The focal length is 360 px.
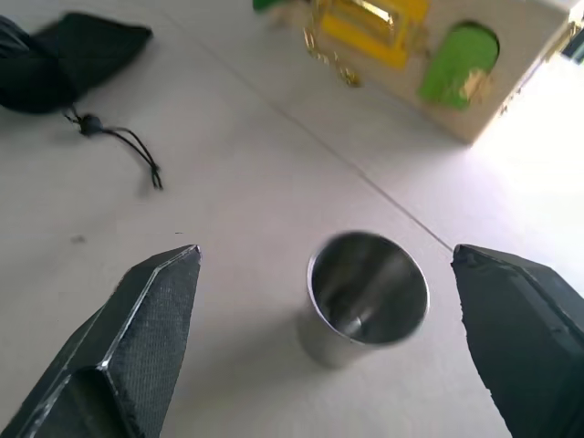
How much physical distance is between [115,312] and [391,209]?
260mm

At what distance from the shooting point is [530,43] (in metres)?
0.26

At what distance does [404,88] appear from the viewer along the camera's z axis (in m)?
0.35

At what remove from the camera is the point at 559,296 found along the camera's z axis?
0.07 metres

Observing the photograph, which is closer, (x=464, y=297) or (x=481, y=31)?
(x=464, y=297)

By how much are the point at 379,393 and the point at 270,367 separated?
67 mm

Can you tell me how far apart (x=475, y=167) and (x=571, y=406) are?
31.4 cm

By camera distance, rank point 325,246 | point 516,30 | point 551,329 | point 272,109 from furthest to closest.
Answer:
point 272,109, point 516,30, point 325,246, point 551,329

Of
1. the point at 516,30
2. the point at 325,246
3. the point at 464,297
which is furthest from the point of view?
the point at 516,30

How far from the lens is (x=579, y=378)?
0.188ft

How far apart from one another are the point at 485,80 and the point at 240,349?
0.935ft

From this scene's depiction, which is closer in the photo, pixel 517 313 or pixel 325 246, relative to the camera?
pixel 517 313

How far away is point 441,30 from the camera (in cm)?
29.3

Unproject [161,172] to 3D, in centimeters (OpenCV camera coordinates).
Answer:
(-10.0, -3.7, 28.8)

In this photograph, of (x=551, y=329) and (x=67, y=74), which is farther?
(x=67, y=74)

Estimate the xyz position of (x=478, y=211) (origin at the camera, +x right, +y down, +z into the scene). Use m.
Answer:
(0.165, -0.007, 0.305)

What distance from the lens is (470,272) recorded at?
9.3 centimetres

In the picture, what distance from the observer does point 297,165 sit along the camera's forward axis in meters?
0.31

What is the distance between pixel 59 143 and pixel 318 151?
0.709ft

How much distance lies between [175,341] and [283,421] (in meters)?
0.15

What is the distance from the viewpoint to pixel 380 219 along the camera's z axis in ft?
0.95

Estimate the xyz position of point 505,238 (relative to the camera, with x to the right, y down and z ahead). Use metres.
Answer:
(0.179, 0.016, 0.292)

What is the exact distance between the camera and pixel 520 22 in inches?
10.08
